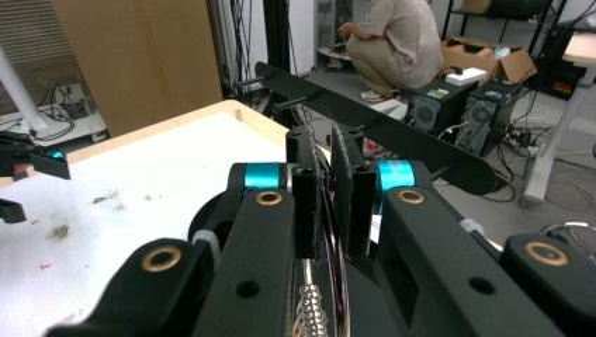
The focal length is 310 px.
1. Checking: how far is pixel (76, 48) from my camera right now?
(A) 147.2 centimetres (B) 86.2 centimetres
A
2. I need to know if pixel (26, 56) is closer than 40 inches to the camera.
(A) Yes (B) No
B
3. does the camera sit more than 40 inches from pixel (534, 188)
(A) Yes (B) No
A
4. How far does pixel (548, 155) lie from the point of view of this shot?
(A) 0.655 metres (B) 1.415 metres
B
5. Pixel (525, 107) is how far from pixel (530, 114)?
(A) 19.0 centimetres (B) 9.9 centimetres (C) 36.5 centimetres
B
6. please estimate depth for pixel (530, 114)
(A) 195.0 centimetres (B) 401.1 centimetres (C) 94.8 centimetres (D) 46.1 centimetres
A
